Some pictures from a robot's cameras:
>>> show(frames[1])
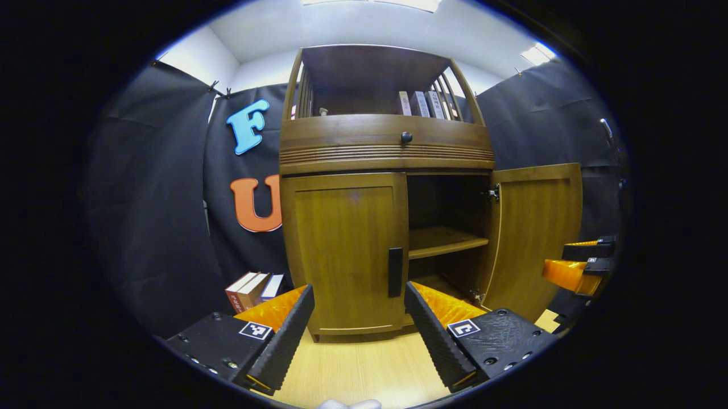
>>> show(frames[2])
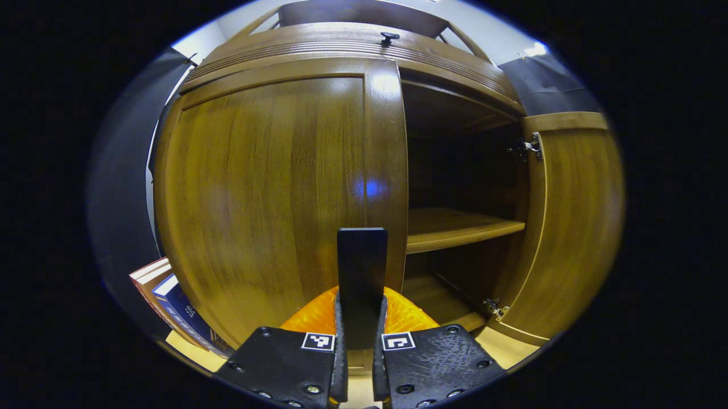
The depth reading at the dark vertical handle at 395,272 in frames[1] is 373 mm.
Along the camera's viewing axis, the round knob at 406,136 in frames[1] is 352 mm out.
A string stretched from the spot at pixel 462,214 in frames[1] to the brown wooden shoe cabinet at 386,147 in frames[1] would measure 396 mm.
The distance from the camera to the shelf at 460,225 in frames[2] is 250 mm.
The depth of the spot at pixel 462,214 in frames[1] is 564 mm.
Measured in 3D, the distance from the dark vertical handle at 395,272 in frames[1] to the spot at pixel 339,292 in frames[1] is 146 mm.
